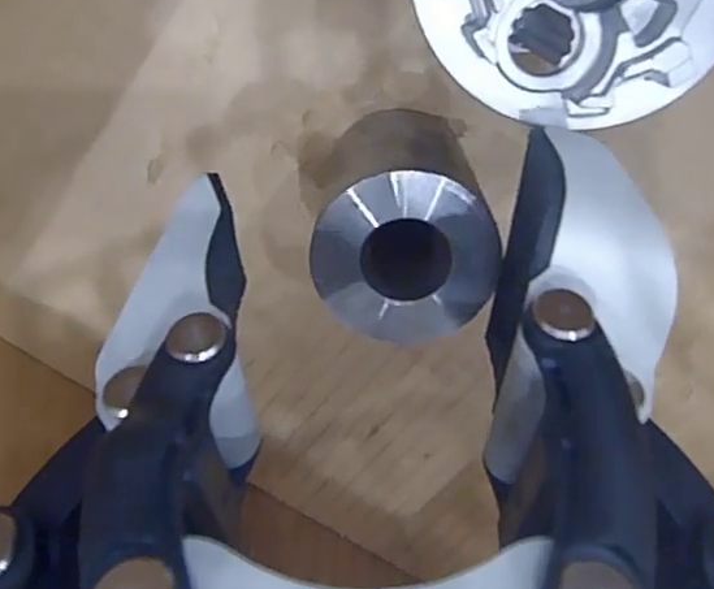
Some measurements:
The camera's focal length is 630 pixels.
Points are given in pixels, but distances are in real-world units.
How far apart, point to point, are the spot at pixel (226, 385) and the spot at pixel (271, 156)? About 88 mm
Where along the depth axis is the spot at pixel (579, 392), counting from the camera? About 77 mm
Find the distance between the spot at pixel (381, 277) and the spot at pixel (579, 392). About 53 mm
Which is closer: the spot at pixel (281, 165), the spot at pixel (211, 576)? The spot at pixel (211, 576)
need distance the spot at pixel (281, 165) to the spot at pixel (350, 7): About 46 mm
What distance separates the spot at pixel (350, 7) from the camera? About 143 mm
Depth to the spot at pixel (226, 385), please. About 91 mm
